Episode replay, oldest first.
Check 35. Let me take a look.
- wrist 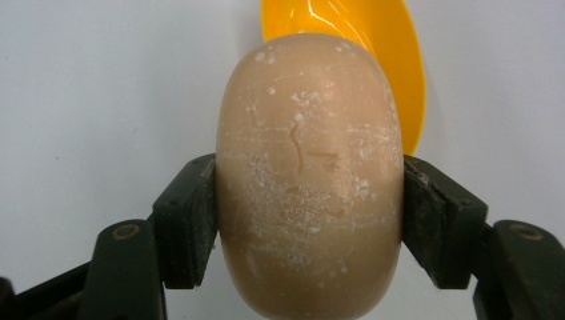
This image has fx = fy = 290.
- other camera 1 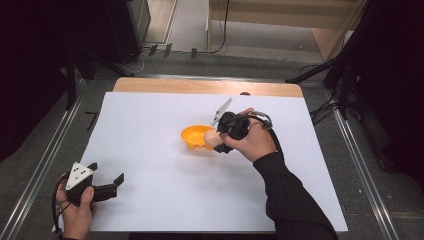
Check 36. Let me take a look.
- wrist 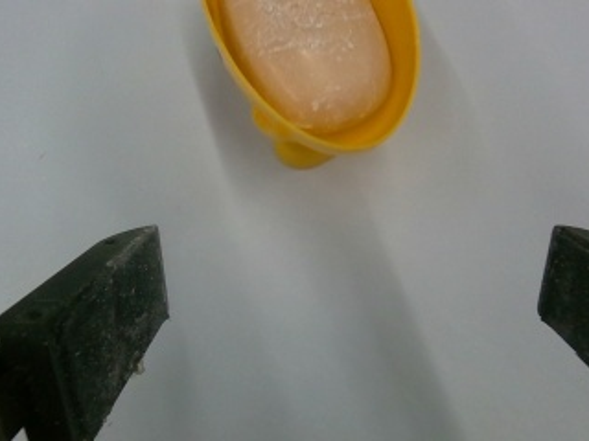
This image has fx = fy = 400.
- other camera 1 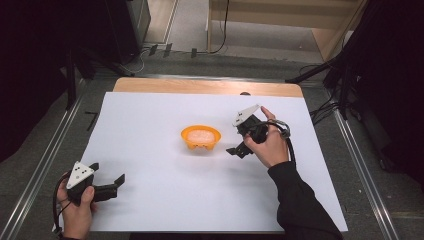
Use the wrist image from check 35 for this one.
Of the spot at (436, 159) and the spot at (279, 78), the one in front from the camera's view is the spot at (279, 78).
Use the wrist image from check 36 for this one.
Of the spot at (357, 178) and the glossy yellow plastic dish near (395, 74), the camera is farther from the spot at (357, 178).
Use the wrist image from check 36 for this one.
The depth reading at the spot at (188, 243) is 0.17 meters.
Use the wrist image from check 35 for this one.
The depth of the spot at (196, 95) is 0.19 meters.
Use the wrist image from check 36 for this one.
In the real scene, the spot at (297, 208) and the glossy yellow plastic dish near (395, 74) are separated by 0.07 meters, point to point.
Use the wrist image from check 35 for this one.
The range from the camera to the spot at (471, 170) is 0.19 meters.
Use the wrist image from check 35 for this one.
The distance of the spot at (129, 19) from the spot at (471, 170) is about 0.25 meters.
